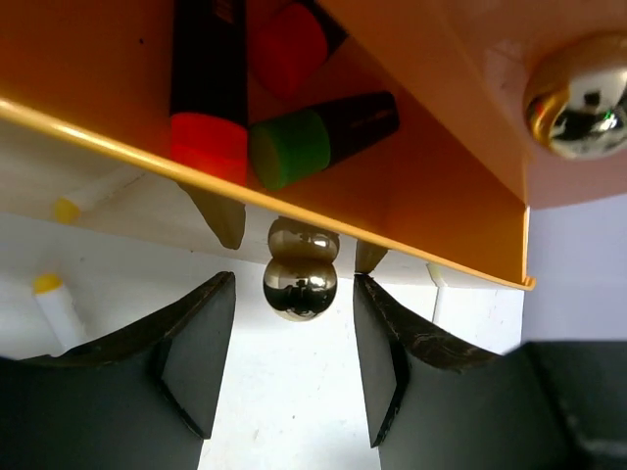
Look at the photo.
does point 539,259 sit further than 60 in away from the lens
Nope

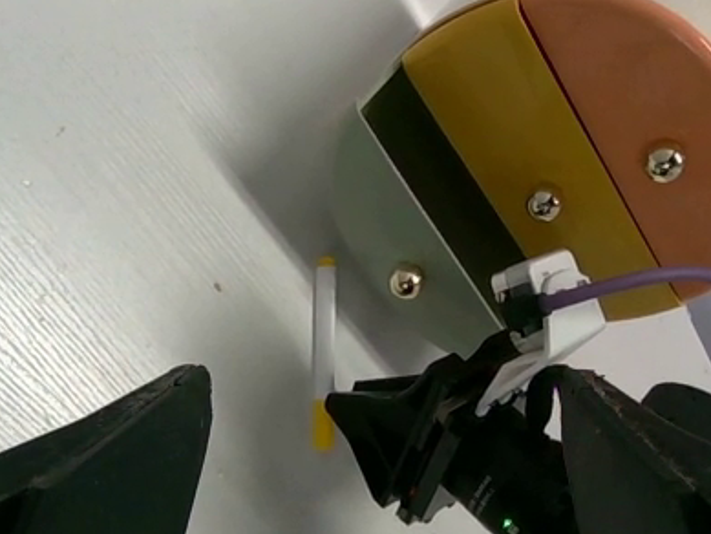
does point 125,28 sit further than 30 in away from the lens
Nope

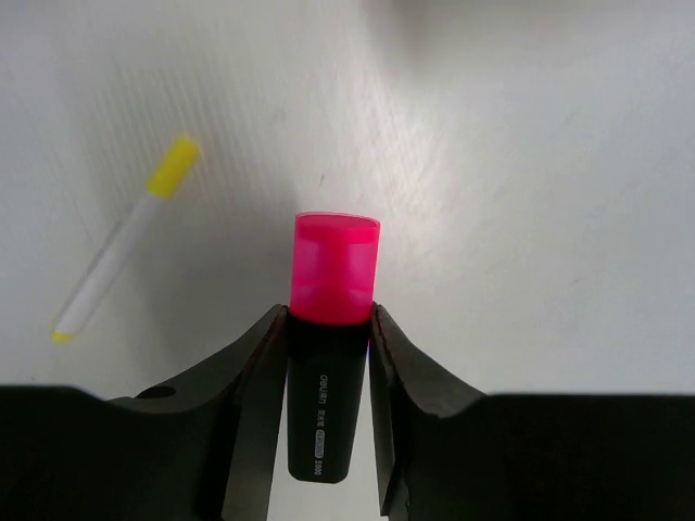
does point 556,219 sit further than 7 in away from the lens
Yep

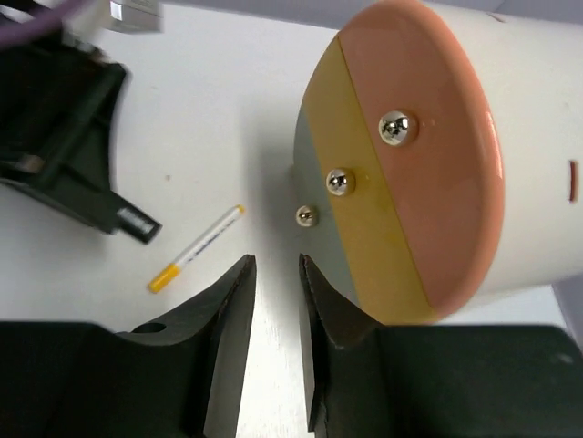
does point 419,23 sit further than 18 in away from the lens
Nope

